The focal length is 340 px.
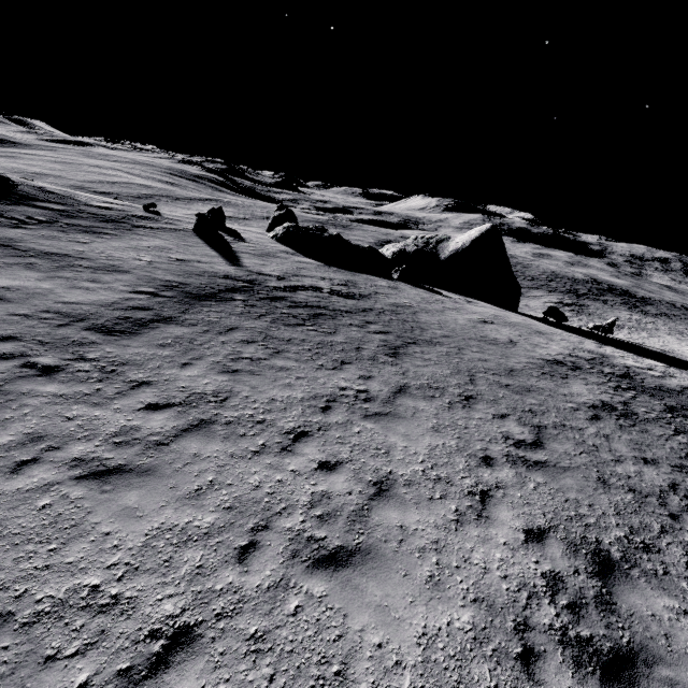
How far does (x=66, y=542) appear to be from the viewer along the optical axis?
4.83m

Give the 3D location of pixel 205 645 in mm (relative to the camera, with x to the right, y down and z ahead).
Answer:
(-1641, 3582, 4086)

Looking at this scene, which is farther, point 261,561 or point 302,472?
point 302,472

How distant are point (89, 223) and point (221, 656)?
2350cm

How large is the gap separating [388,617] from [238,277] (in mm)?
15393

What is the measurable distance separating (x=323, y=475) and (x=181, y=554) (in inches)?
107

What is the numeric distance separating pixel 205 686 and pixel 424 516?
4040 mm

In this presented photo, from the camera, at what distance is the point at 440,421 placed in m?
9.41

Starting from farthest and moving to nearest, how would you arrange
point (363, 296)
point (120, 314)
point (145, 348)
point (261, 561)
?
point (363, 296) → point (120, 314) → point (145, 348) → point (261, 561)

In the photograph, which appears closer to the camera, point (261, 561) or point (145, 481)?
point (261, 561)

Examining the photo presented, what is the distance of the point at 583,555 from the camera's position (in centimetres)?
630

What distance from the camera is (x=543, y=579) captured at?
5.70 metres

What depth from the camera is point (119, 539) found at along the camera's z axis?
5.01 metres

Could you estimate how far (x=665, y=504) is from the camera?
8047mm

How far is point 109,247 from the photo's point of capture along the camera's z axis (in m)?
17.1

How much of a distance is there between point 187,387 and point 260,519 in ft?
14.0

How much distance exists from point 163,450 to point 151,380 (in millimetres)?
2658

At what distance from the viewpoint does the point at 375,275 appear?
25.9m

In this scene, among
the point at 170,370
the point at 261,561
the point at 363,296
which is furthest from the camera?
the point at 363,296

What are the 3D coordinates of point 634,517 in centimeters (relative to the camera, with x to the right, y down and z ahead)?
(630, 376, 746)

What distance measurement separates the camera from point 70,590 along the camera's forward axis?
14.2 ft

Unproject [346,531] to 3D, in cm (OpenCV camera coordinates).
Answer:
(5, 317, 582)
